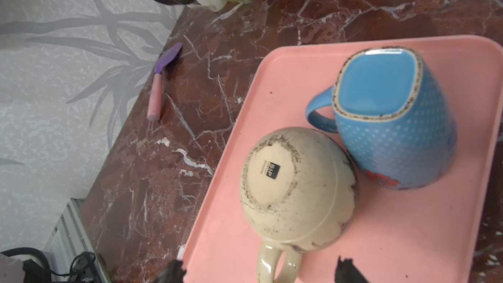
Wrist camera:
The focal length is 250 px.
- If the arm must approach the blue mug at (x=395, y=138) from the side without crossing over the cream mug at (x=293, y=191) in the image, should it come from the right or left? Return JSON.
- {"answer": "right"}
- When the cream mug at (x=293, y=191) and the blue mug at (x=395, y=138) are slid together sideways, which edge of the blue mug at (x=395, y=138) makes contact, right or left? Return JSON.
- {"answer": "left"}
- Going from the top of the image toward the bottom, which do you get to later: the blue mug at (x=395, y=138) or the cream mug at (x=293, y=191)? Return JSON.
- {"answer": "the cream mug"}
